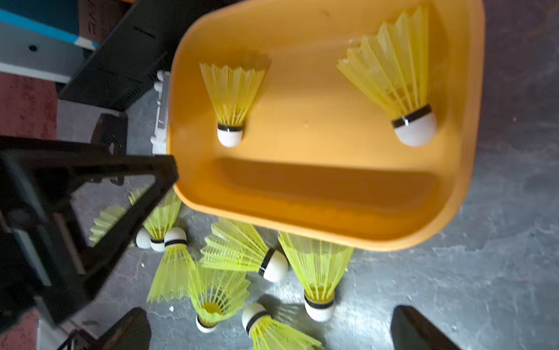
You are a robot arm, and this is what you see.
Q: Give the 3D distance separating the spot at (x=88, y=173) and the spot at (x=243, y=304). (Unit: millimetres)
A: approx. 208 millimetres
Q: Distance from camera to the spot at (x=21, y=168): does it exceed 73 millimetres?
A: yes
Q: Is it the spot at (x=243, y=304) or the spot at (x=494, y=236) that's closer to the camera?
A: the spot at (x=494, y=236)
Q: Estimate the distance from the camera to the spot at (x=463, y=130). (Unit: millimetres)
A: approx. 139 millimetres
Q: Is the gap between the camera and the spot at (x=88, y=173) smaller than 80 millimetres?
A: no
Q: Depth reading at the spot at (x=508, y=8)? (Unit: millimetres)
A: approx. 182 millimetres
Q: In this picture, how far from the camera is the spot at (x=61, y=305)? (Unit: millimetres)
A: approx. 108 millimetres
